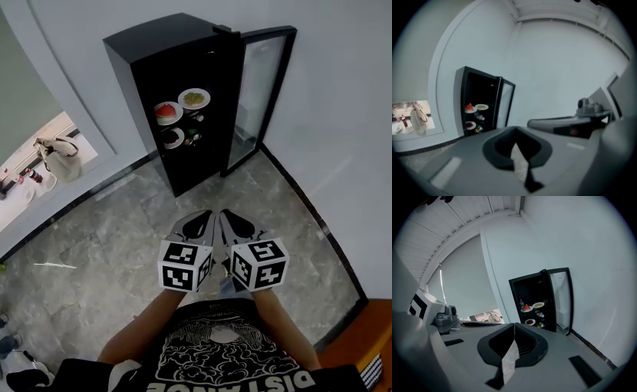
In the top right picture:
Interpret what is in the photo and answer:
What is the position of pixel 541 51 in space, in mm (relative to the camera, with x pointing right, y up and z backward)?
(442, 774, -752)

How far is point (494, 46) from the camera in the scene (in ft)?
2.430

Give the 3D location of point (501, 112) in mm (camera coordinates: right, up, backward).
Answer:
(-262, -277, -1022)

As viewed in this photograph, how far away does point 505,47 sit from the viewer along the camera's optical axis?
37.18 inches

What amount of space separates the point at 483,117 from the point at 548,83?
1.035m

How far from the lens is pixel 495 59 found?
861mm

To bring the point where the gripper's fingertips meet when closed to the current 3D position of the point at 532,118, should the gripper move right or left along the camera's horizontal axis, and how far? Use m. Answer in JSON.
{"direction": "right", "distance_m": 0.276}

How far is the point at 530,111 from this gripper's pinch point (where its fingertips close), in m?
0.823

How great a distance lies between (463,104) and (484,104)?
370 mm

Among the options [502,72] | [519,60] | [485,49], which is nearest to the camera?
[485,49]

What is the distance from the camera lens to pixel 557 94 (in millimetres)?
711

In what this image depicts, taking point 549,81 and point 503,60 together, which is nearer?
point 549,81

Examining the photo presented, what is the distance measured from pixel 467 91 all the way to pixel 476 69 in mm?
387

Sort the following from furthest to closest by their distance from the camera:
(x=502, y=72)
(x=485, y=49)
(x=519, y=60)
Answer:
(x=502, y=72) > (x=519, y=60) > (x=485, y=49)

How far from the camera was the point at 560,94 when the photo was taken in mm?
697

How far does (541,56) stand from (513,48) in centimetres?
56.7

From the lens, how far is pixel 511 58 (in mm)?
968

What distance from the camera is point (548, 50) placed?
0.708m

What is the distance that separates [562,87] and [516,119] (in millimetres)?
901

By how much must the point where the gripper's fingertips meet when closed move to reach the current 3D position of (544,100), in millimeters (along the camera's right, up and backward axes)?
(417, 18, -684)

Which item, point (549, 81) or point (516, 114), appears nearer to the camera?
point (549, 81)

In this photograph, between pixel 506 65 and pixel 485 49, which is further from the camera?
pixel 506 65

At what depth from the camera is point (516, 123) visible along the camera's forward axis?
0.992m

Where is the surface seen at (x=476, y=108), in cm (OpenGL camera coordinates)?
(-41.4, -11.3, -55.0)

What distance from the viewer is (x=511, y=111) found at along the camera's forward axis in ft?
3.345

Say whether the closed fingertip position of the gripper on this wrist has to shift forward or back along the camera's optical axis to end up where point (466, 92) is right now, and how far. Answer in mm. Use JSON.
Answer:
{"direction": "forward", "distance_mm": 468}

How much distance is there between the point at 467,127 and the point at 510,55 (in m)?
1.325
